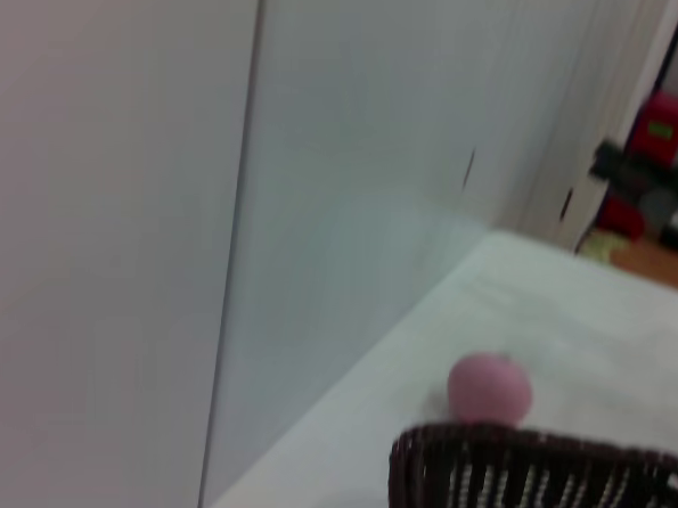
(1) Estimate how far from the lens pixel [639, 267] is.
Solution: Roughly 221.1cm from the viewpoint.
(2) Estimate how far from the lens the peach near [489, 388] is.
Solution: Roughly 51.9cm from the viewpoint.
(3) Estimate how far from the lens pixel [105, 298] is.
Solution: Roughly 27.4cm from the viewpoint.
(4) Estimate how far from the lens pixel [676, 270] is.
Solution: Roughly 224.9cm from the viewpoint.
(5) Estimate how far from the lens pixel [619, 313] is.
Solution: Roughly 76.6cm from the viewpoint.
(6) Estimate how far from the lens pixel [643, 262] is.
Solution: Roughly 225.3cm from the viewpoint.
